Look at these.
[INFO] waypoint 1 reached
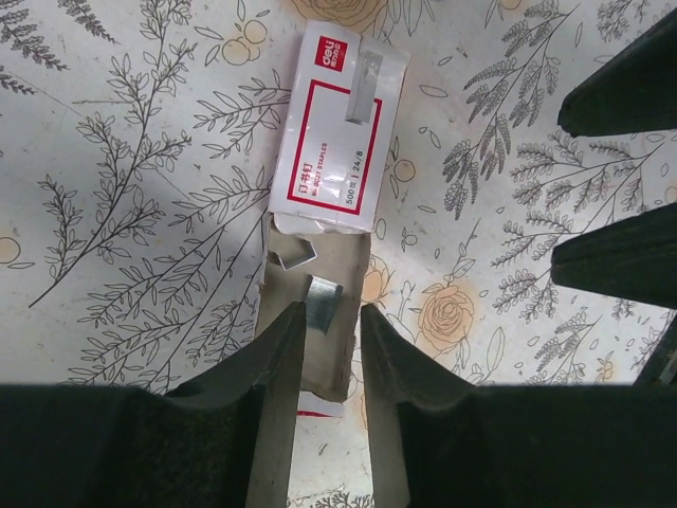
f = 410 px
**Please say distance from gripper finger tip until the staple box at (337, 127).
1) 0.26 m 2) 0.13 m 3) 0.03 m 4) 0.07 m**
4)

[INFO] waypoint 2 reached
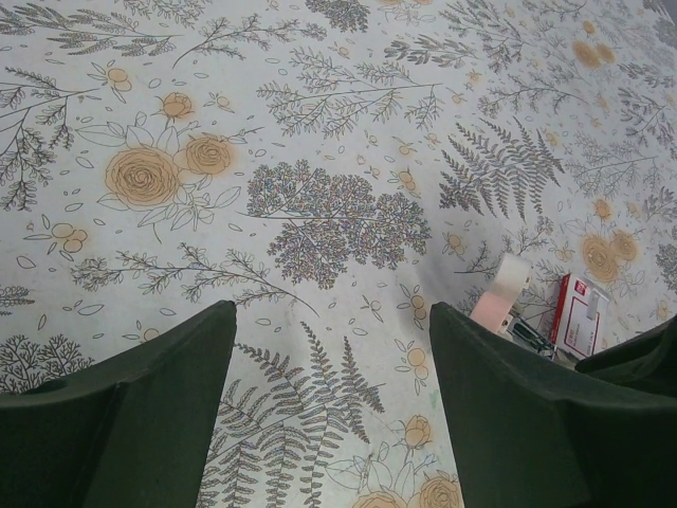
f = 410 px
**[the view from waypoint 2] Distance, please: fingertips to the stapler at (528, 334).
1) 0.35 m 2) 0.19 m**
2)

